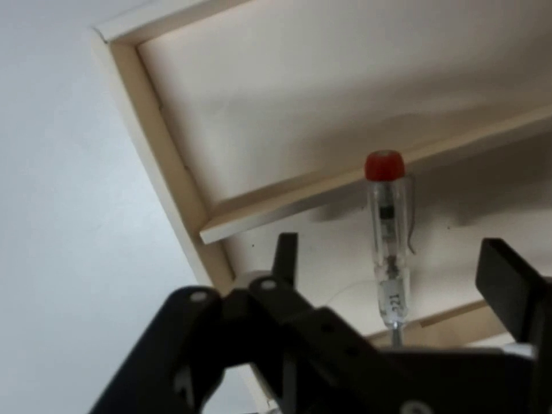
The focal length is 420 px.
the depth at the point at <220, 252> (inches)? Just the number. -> 8
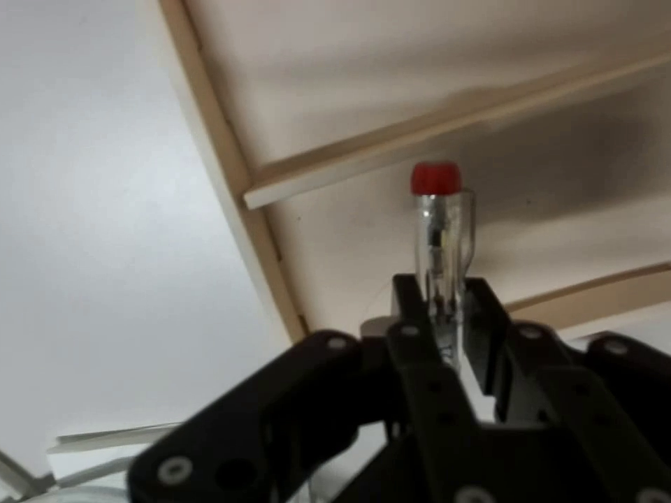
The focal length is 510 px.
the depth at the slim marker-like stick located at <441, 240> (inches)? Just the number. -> 6
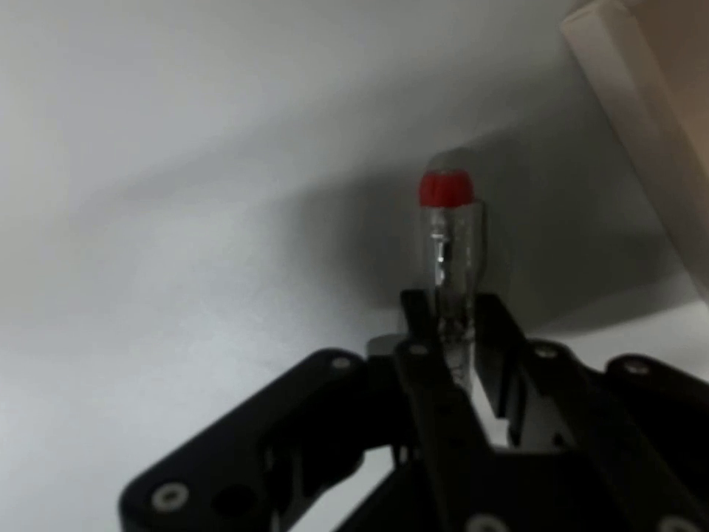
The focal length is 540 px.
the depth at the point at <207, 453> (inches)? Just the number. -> 4
